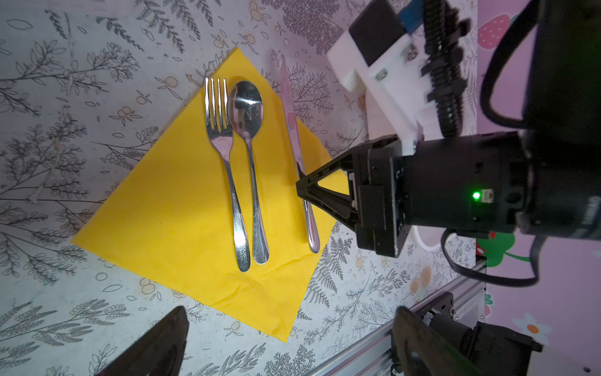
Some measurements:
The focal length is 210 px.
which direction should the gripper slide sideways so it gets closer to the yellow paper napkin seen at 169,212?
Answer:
left
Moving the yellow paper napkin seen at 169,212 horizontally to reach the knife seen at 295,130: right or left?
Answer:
right
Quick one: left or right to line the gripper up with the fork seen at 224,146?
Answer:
left
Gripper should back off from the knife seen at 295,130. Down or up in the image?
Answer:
down
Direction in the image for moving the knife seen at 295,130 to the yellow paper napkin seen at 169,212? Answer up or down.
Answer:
down
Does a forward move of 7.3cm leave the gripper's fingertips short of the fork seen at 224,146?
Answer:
yes
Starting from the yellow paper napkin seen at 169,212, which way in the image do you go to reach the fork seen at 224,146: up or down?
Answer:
up
